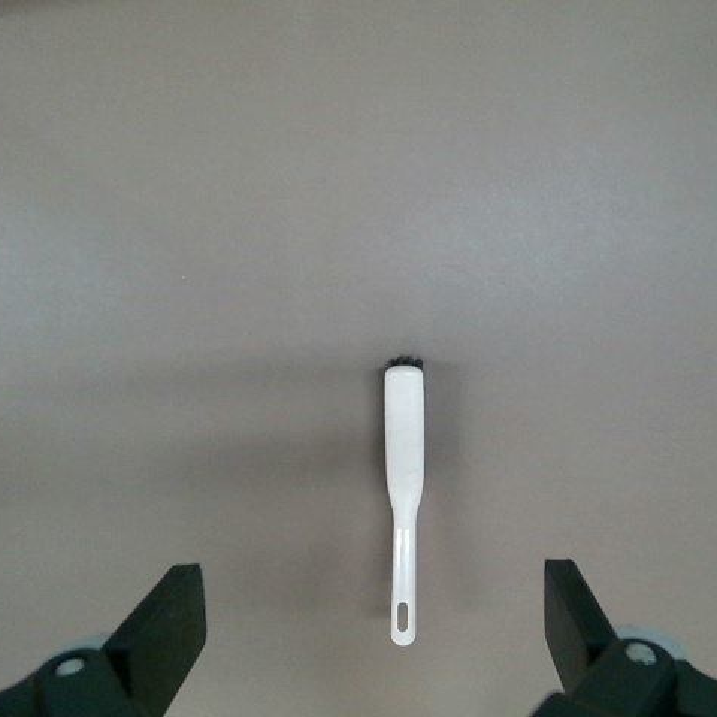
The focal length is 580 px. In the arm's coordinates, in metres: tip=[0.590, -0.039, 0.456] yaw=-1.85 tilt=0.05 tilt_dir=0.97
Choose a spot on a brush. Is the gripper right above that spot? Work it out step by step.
Brush: at (404, 374)
Going straight down, the gripper lands at: (418, 378)
Offset right in the picture ≈ -0.015 m
Offset up in the picture ≈ 0.005 m
Picture right, in the arm's axes = (cos(yaw), sin(yaw)) = (cos(-1.85), sin(-1.85)) = (-0.276, -0.961)
Picture up, in the arm's axes = (-sin(yaw), cos(yaw)) = (0.961, -0.276)
Move = offset right × picture right + offset up × picture up = -0.015 × (-0.276, -0.961) + 0.005 × (0.961, -0.276) = (0.009, 0.013) m
New position = tip + move = (0.590, -0.039) + (0.009, 0.013) = (0.599, -0.026) m
Distance to move = √(0.009² + 0.013²) = 0.016 m
Lined up (within 0.02 m)? 0.016 < 0.02, so yes
